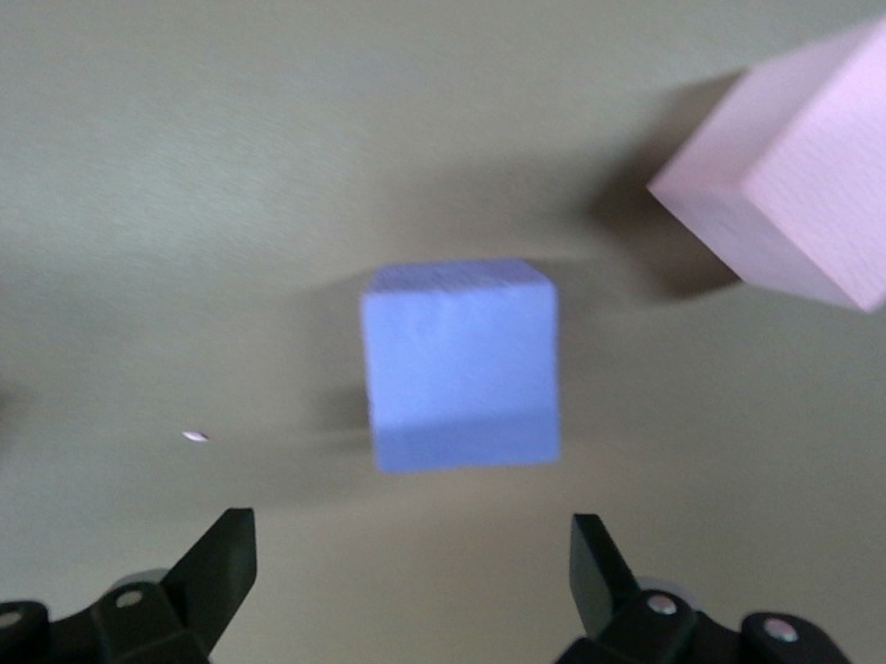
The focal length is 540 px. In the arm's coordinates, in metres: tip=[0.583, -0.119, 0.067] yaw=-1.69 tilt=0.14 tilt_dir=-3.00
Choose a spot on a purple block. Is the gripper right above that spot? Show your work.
Purple block: at (460, 364)
Spot straight below the gripper: (417, 443)
Error right in the image ≈ 0.016 m
Error up in the image ≈ 0.053 m
Image right, in the arm's axes = (cos(yaw), sin(yaw)) = (cos(-1.69), sin(-1.69)) = (-0.119, -0.993)
Image up, in the arm's axes = (-sin(yaw), cos(yaw)) = (0.993, -0.119)
Move = error right × image right + error up × image up = 0.016 × (-0.119, -0.993) + 0.053 × (0.993, -0.119) = (0.051, -0.022) m
Target = tip + move = (0.583, -0.119) + (0.051, -0.022) = (0.634, -0.141) m
Distance to move = √(0.051² + (-0.022)²) = 0.056 m
Lined up (within 0.02 m)? 0.056 ≥ 0.02, so no
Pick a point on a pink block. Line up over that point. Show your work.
Pink block: at (796, 166)
Spot straight below the gripper: (417, 443)
Error right in the image ≈ 0.110 m
Error up in the image ≈ 0.109 m
Image right, in the arm's axes = (cos(yaw), sin(yaw)) = (cos(-1.69), sin(-1.69)) = (-0.119, -0.993)
Image up, in the arm's axes = (-sin(yaw), cos(yaw)) = (0.993, -0.119)
Move = error right × image right + error up × image up = 0.110 × (-0.119, -0.993) + 0.109 × (0.993, -0.119) = (0.095, -0.122) m
Target = tip + move = (0.583, -0.119) + (0.095, -0.122) = (0.678, -0.241) m
Distance to move = √(0.095² + (-0.122)²) = 0.155 m
Lined up to begin with (within 0.02 m)? 0.155 ≥ 0.02, so no
